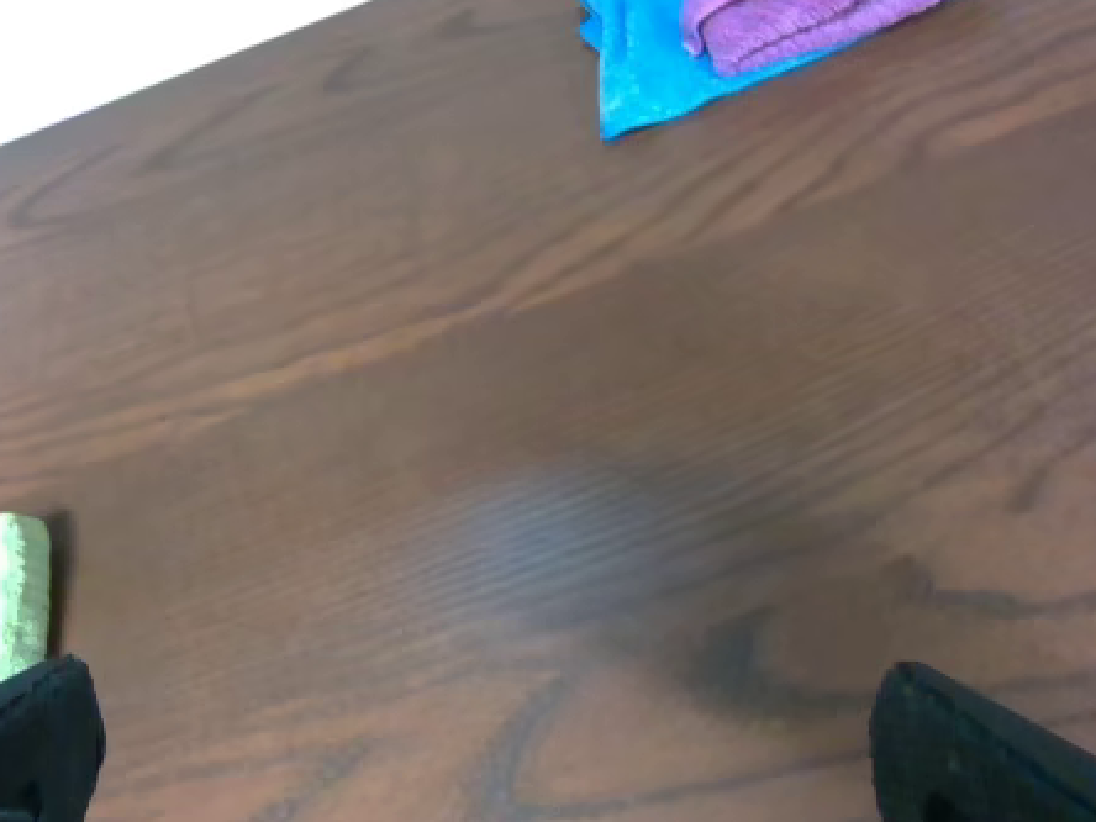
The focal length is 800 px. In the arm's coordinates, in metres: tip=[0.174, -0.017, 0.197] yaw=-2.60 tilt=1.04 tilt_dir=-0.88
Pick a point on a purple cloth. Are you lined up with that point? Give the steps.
Purple cloth: at (781, 33)
Going straight down, the gripper lands: below the picture
Gap right in the picture ≈ 0.122 m
Gap up in the picture ≈ 0.395 m
Picture right, in the arm's axes = (cos(yaw), sin(yaw)) = (cos(-2.60), sin(-2.60)) = (-0.857, -0.516)
Picture up, in the arm's axes = (-sin(yaw), cos(yaw)) = (0.516, -0.857)
Move = gap right * picture right + gap up * picture up = 0.122 * (-0.857, -0.516) + 0.395 * (0.516, -0.857) = (0.099, -0.401) m
Goal = tip + move = (0.174, -0.017) + (0.099, -0.401) = (0.273, -0.418) m
Distance to move = sqrt(0.099^2 + (-0.401)^2) = 0.413 m
Lined up (within 0.02 m)? 0.413 >= 0.02, so no
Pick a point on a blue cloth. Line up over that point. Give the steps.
Blue cloth: at (660, 82)
Going straight down, the gripper lands: below the picture
Gap right in the picture ≈ 0.056 m
Gap up in the picture ≈ 0.390 m
Picture right, in the arm's axes = (cos(yaw), sin(yaw)) = (cos(-2.60), sin(-2.60)) = (-0.857, -0.516)
Picture up, in the arm's axes = (-sin(yaw), cos(yaw)) = (0.516, -0.857)
Move = gap right * picture right + gap up * picture up = 0.056 * (-0.857, -0.516) + 0.390 * (0.516, -0.857) = (0.153, -0.363) m
Goal = tip + move = (0.174, -0.017) + (0.153, -0.363) = (0.327, -0.380) m
Distance to move = sqrt(0.153^2 + (-0.363)^2) = 0.394 m
Lined up already (within 0.02 m)? 0.394 >= 0.02, so no
